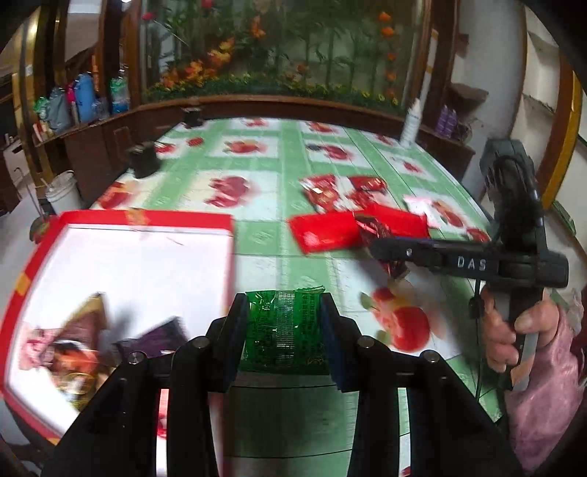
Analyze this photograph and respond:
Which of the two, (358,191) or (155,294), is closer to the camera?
(155,294)

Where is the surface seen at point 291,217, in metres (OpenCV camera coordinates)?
(0.011, -0.030, 0.291)

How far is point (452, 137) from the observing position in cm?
113.6

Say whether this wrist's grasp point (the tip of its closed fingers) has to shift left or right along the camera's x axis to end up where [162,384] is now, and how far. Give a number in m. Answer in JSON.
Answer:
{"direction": "left", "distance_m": 0.043}

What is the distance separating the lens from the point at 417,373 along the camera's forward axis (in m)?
0.061

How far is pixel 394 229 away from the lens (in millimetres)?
276

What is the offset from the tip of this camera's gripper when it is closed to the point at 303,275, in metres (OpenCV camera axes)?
(0.022, 0.000, 0.095)

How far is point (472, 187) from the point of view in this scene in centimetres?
124.9

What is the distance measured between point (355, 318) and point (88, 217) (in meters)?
0.344

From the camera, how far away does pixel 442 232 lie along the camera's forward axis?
302mm

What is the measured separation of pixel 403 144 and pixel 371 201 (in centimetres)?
44.7

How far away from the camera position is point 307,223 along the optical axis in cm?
26.1

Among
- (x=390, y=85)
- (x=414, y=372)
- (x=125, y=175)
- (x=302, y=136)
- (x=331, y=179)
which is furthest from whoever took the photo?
(x=390, y=85)

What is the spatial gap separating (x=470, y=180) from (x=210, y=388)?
1.969 metres

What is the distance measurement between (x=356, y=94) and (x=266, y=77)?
0.564 m

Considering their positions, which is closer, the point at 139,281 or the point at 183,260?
the point at 139,281

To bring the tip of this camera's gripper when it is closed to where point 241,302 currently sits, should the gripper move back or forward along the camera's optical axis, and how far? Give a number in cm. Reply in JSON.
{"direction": "back", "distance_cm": 2.4}

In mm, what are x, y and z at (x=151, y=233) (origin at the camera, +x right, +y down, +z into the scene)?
(-156, -8, 238)

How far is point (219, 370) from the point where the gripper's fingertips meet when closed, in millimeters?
68

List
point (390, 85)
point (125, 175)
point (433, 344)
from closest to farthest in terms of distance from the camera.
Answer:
1. point (433, 344)
2. point (125, 175)
3. point (390, 85)

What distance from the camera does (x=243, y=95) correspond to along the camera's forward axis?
3.593ft

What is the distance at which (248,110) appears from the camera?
1.129 meters

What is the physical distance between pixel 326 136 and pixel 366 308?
499 millimetres

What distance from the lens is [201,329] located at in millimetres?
170

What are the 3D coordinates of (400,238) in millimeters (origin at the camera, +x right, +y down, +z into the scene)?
(100, -2, 175)

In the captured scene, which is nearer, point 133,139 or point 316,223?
point 316,223

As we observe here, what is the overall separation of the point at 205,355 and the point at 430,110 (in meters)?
1.829
